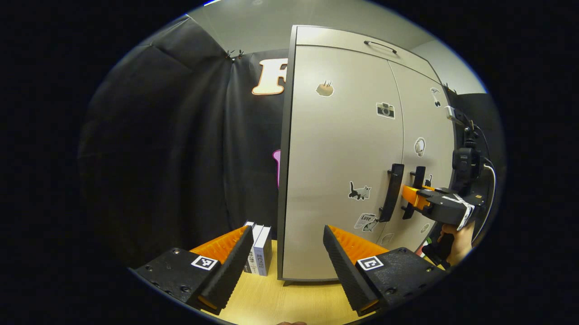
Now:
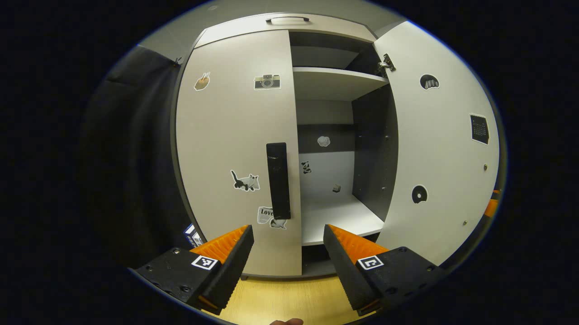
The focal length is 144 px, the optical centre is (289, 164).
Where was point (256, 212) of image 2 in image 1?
[357, 218]
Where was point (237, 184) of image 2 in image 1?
[351, 194]
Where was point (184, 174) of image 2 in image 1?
[291, 180]
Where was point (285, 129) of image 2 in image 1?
[397, 153]
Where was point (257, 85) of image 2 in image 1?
[378, 111]
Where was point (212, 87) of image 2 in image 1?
[336, 98]
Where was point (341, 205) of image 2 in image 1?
hidden
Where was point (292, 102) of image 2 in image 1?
[400, 132]
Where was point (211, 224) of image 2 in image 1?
[302, 232]
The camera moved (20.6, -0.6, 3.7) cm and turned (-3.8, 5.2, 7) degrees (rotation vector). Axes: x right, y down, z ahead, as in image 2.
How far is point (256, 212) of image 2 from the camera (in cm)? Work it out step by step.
In image 1: (357, 218)
Lens distortion: too large to triangulate
Estimated depth: about 26.6 cm
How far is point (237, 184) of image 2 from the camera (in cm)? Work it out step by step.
In image 1: (351, 194)
Lens distortion: too large to triangulate
Estimated depth: about 25.3 cm
